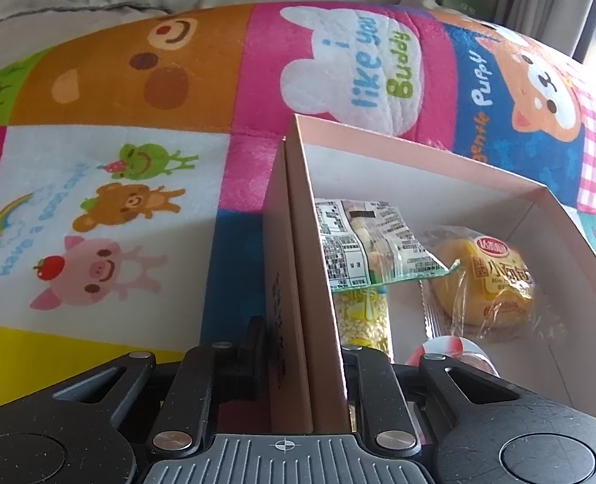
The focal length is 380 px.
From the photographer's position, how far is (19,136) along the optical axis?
242 mm

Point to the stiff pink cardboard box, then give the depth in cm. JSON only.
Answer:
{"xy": [434, 161], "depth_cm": 21.1}

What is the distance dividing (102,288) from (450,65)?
0.347m

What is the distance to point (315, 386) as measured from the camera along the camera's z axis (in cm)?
9.2

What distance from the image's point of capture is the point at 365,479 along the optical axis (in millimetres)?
51

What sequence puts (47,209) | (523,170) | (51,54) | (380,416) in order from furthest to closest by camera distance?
(523,170)
(51,54)
(47,209)
(380,416)

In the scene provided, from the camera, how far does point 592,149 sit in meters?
0.355

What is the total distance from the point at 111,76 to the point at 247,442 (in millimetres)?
298

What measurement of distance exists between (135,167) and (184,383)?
0.223 metres

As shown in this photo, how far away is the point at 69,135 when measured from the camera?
252mm

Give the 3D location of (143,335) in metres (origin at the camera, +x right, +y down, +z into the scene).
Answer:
(-0.067, 0.041, 0.152)

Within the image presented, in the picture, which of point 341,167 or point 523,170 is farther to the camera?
point 523,170

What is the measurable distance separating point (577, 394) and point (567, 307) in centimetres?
5.9

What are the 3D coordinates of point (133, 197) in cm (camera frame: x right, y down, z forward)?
(-10.4, -2.8, 22.2)

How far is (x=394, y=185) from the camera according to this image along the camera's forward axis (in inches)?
8.46

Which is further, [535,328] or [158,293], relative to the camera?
[535,328]

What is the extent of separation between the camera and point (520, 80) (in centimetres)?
33.4

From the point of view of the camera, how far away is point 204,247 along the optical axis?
0.646ft
